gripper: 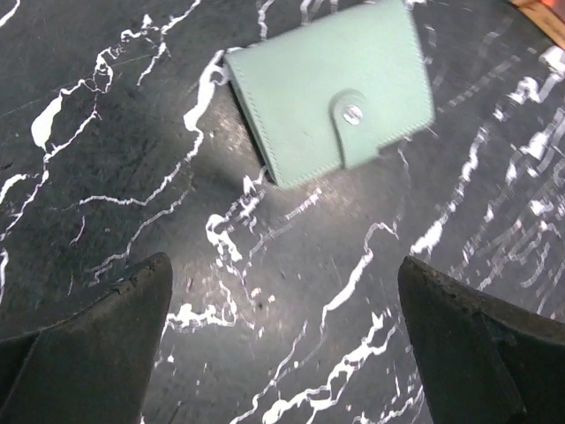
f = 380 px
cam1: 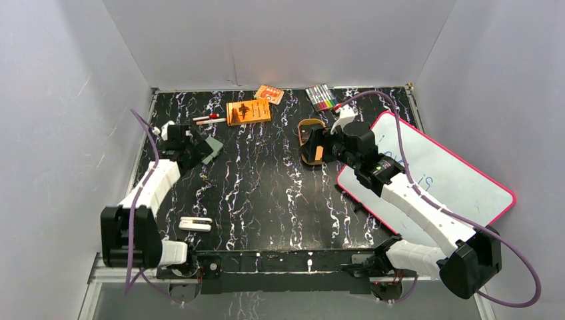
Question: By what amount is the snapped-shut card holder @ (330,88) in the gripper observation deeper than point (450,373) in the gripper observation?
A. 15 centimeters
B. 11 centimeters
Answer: B.

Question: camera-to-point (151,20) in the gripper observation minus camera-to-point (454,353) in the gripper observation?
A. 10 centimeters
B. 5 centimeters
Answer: A.

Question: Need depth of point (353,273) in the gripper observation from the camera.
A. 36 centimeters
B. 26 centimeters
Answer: B.

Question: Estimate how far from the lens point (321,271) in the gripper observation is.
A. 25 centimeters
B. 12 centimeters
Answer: A.

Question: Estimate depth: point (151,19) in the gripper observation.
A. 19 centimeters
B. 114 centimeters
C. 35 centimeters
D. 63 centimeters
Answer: A.

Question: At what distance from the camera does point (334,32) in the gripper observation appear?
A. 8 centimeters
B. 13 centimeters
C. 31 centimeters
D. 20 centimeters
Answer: D.

